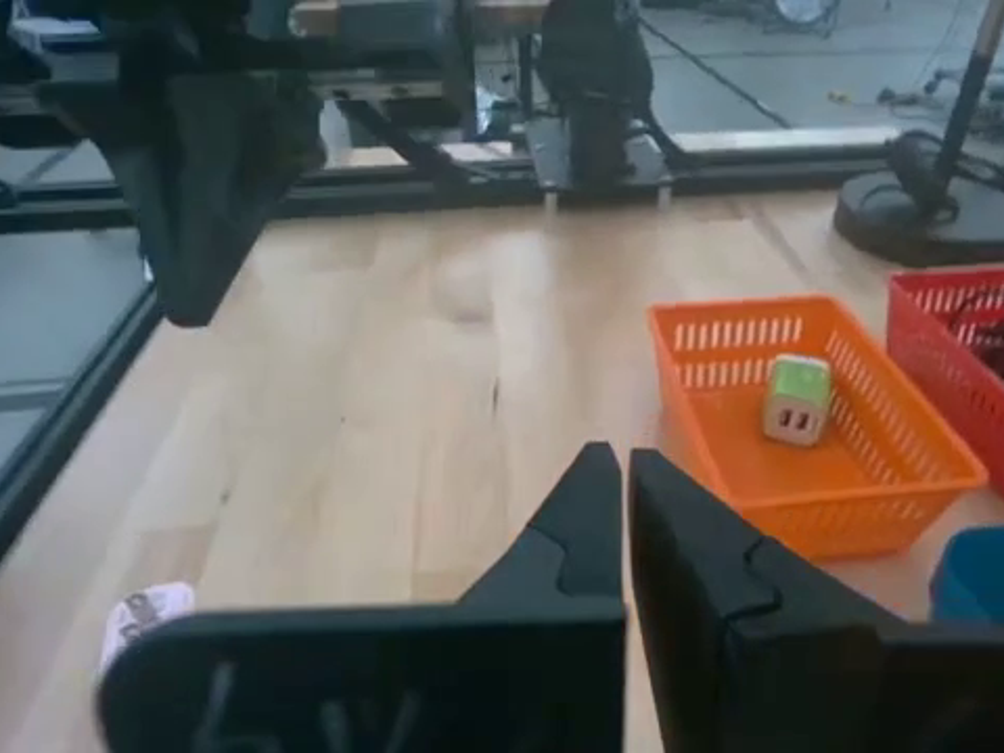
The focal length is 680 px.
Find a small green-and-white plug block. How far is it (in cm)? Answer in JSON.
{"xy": [800, 375], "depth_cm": 36.5}
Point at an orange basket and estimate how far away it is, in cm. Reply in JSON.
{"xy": [848, 498], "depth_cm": 26.6}
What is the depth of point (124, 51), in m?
0.208
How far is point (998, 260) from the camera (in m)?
0.534
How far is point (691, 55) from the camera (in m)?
4.198
